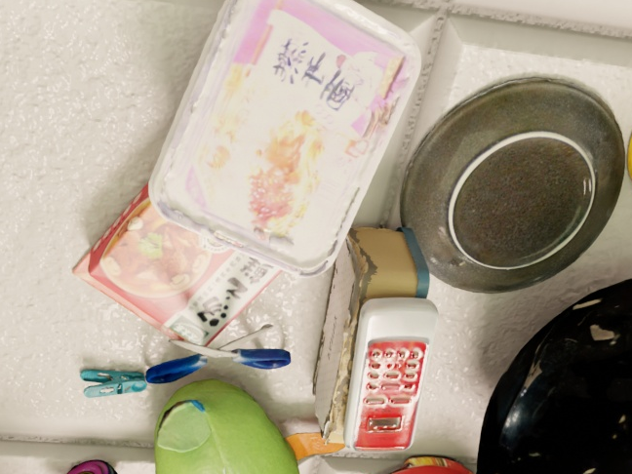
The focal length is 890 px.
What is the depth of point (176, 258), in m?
0.655
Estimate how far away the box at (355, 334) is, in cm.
70.4
